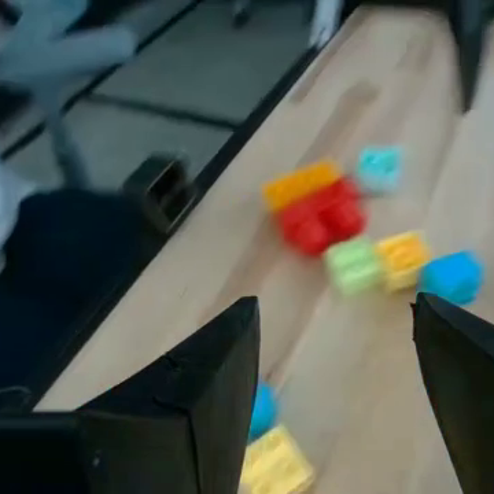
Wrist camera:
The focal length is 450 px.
Question: Reading the picture like a line of English text, which of the light green block at (350,258) or the blue block at (450,281) would you reach first?
Answer: the light green block

Question: Should I advise someone starting from the light green block at (350,258) to search to the right in the image for the blue block at (450,281)?
Answer: yes

Question: In a horizontally flipped, selfie-style version of this photo, is the yellow block at (402,251) on the left or right?
Answer: left

